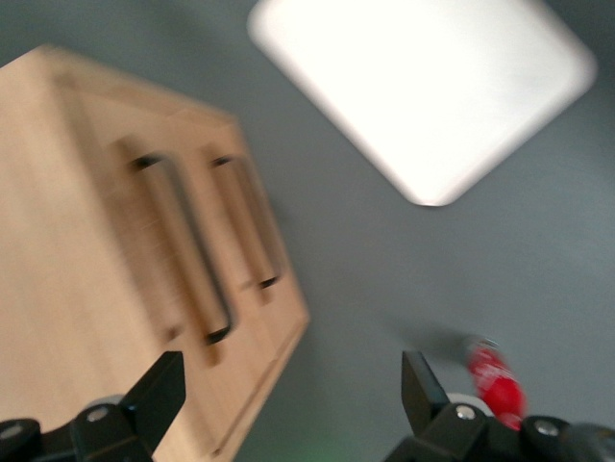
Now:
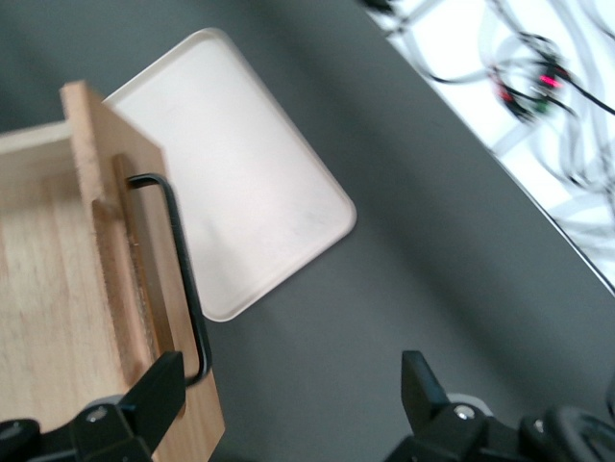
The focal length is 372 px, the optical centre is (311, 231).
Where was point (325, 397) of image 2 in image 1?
[551, 273]
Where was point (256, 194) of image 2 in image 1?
[463, 65]
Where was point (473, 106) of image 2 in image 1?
out of view
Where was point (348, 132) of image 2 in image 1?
out of view
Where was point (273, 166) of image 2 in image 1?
[481, 27]
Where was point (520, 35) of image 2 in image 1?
out of view
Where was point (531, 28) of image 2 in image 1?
out of view
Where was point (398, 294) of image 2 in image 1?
out of view
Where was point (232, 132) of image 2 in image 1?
out of view
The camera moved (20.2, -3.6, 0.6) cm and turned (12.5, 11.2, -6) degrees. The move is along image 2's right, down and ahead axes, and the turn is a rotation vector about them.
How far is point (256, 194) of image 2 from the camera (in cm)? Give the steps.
Match in image 1: (463, 65)
Lens distortion: small
Corrected for the turn = (463, 65) rotated by (-12.5, -11.2, 6) degrees = (387, 172)
Disparity in x = 387 - 256 = 131 px
Pixels from centre = 387 - 311 = 76 px
Depth = (focal length * move right - pixels from centre * move ahead) / disparity = (372 * 20.2 - 76 * 0.6) / 131 = (7514.4 - 45.6) / 131 = 7468.8 / 131 = 57.0 cm
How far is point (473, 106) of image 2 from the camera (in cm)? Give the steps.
Match in image 1: out of view, so can't triangulate
Estimated depth ≈ 55.3 cm
